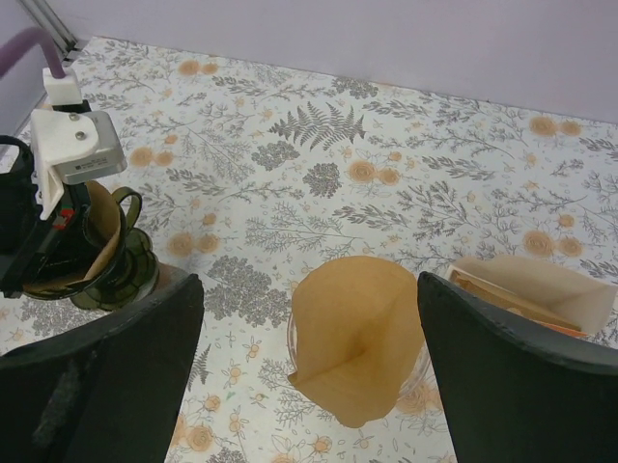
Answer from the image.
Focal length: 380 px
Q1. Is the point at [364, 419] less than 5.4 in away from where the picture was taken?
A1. No

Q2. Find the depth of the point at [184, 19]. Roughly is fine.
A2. Close to 25 in.

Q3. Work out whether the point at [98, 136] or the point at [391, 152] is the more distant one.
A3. The farther one is the point at [391, 152].

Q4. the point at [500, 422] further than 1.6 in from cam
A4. Yes

